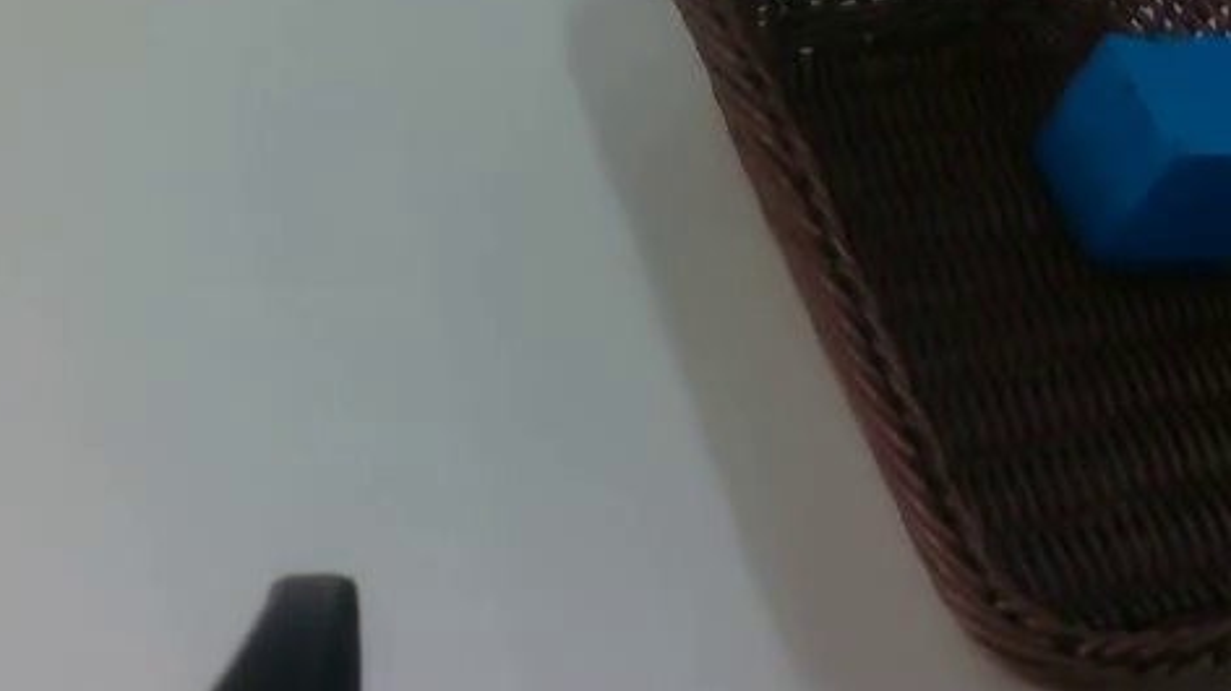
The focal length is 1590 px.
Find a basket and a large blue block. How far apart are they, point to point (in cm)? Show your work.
Basket: pixel (815, 241), depth ≈ 43.3 cm
Large blue block: pixel (1143, 149), depth ≈ 46.9 cm
Offset across the image ≈ 10.7 cm
Depth offset = 46.9 - 43.3 = 3.6 cm
Total distance = √(offset across the image² + depth offset²) = √(10.7² + 3.6²) = 11.3 cm
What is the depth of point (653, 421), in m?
0.470
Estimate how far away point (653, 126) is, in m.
0.549
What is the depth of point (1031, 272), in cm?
49.9
